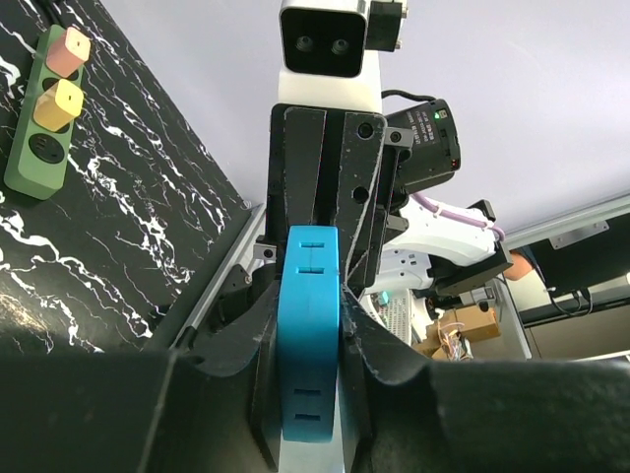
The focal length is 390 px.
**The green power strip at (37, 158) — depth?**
41.6 centimetres

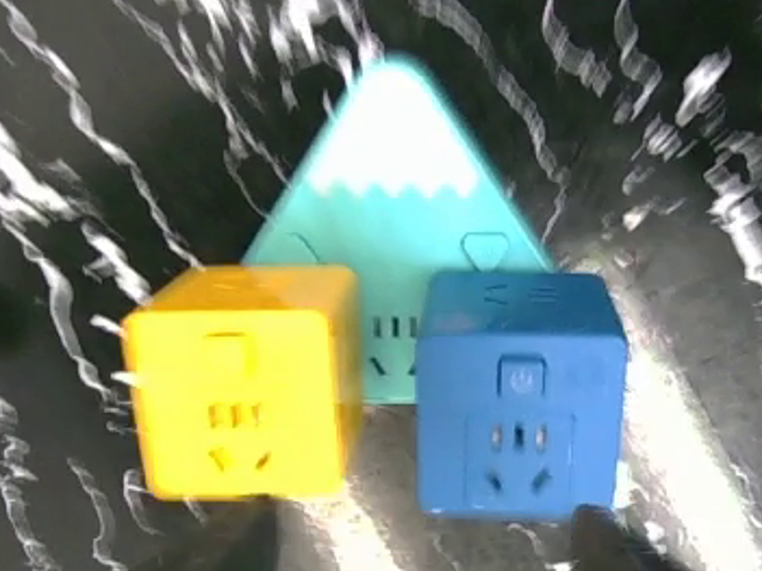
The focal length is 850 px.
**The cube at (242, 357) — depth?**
24.0 centimetres

